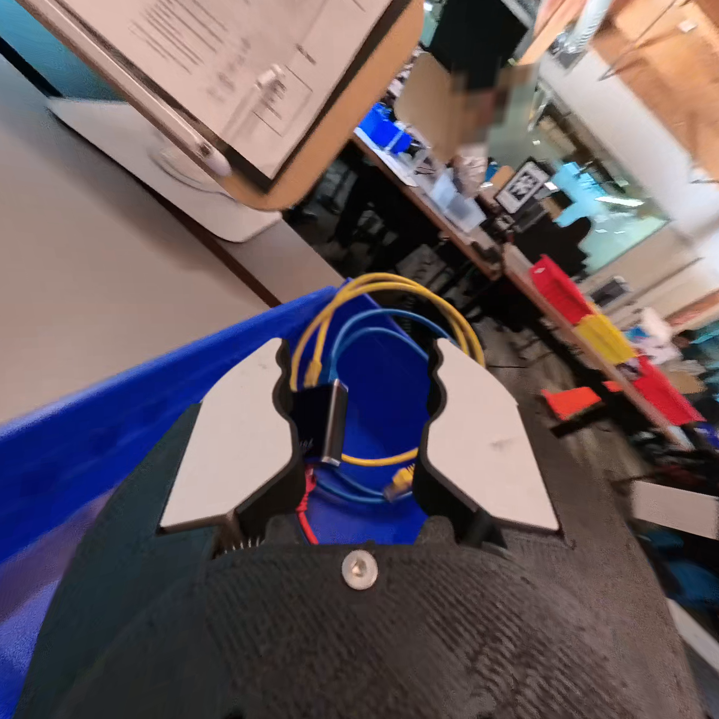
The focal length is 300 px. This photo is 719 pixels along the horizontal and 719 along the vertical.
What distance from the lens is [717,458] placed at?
121.96 inches

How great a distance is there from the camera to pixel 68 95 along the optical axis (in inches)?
13.66

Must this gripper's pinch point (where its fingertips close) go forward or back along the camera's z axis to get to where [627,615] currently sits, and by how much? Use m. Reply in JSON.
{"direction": "back", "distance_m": 0.096}

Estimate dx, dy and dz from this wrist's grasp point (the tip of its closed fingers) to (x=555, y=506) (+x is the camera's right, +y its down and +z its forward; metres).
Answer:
(0.041, 0.039, -0.081)

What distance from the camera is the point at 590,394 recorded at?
2.747 metres

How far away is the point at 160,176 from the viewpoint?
357mm

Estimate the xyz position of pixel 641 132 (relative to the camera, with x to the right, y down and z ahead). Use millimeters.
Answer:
(4504, -3630, 4821)

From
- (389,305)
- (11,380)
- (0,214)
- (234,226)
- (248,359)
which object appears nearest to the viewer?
(248,359)

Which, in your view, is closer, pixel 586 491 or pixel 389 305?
pixel 586 491

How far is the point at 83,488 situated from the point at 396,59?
0.381 meters

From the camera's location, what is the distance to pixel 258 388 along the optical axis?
9.6 centimetres

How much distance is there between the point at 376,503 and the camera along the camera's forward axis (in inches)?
10.96

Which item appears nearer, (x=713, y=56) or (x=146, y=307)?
(x=146, y=307)

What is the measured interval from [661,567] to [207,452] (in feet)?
1.926

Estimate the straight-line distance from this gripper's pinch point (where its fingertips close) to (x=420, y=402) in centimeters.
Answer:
17.1

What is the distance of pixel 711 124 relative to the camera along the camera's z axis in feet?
13.848

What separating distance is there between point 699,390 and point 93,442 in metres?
5.031

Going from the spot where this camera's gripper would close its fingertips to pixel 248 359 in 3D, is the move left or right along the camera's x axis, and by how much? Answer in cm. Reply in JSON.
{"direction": "left", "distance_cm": 4.0}

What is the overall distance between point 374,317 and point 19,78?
0.453 m

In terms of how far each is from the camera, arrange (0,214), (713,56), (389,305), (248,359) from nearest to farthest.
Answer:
(248,359) < (0,214) < (389,305) < (713,56)

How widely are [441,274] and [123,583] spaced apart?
2951 millimetres

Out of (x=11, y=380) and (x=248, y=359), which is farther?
(x=11, y=380)

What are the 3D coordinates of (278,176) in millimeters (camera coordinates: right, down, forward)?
(-74, -167, 275)

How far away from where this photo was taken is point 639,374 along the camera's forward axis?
155.7 centimetres

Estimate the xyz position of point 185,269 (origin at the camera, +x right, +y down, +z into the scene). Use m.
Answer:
(-0.177, -0.092, 0.307)

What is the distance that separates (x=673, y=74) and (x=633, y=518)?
19.243 ft

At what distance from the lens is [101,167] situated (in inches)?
12.42
